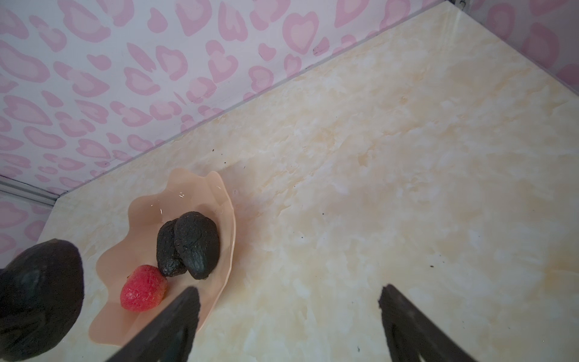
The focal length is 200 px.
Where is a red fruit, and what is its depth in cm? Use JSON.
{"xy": [143, 290], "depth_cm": 27.6}
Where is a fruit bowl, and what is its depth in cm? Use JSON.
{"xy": [191, 192], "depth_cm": 35.3}
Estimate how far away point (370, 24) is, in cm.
41.8
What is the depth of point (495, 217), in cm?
21.5
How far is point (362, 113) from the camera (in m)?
0.34
